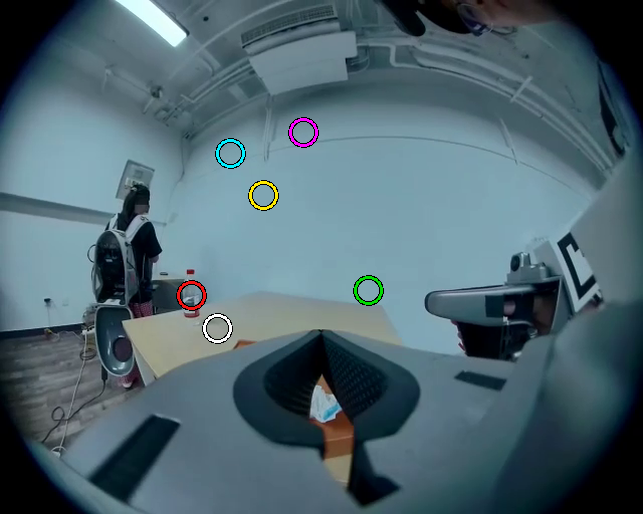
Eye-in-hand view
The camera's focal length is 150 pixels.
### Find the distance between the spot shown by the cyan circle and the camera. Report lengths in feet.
5.1 feet.

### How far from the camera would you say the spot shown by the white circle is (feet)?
1.6 feet.

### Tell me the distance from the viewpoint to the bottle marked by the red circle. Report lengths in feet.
1.6 feet.

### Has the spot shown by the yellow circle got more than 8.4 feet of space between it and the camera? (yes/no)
No.

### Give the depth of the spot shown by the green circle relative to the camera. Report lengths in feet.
3.6 feet.

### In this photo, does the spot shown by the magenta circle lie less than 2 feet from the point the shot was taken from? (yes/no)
No.

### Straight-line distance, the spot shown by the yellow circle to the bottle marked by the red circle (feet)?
3.8 feet.

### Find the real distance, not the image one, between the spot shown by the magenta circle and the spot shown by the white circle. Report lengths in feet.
5.8 feet.

